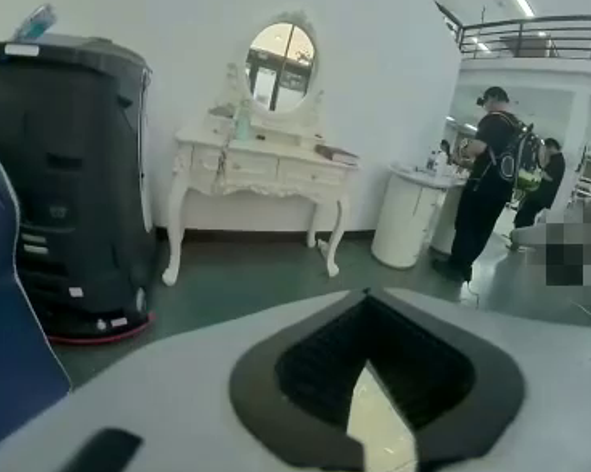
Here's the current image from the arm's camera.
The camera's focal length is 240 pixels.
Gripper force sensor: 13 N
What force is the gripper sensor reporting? The gripper sensor is reporting 13 N.
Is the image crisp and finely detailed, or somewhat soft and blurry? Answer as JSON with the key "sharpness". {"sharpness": "somewhat soft and blurry"}
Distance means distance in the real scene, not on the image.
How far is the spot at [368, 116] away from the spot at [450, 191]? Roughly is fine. roughly 1.1 m
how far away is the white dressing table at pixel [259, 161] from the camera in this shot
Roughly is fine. roughly 1.2 m
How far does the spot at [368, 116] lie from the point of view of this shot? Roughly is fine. roughly 1.6 m
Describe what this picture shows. An indoor room with a green floor, an ornate white piece of furniture against a white wall, a large black object on the left, and people in dark clothes standing on the right, one wearing a backpack-like rig.
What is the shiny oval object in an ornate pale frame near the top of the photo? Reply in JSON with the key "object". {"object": "mirror"}
